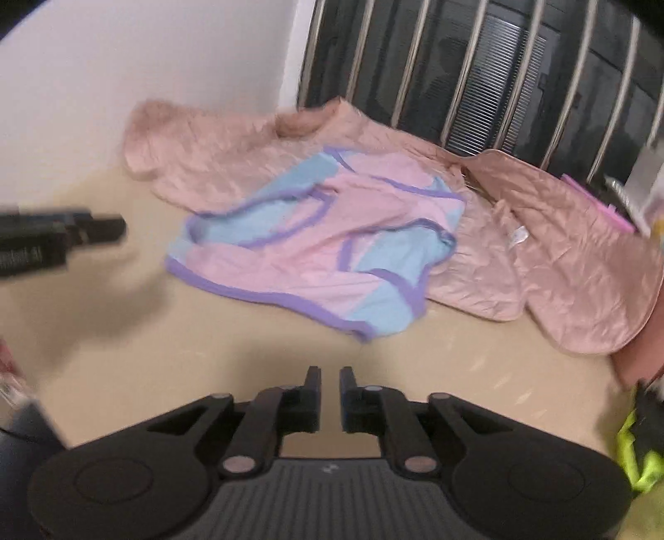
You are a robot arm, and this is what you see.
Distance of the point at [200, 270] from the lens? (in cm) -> 24.7 cm
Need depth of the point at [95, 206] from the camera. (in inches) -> 12.3 in
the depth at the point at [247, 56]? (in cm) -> 58.4 cm
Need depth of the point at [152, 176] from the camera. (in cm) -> 39.0 cm
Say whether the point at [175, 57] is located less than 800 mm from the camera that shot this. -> Yes
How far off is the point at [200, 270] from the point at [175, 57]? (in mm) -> 525 mm
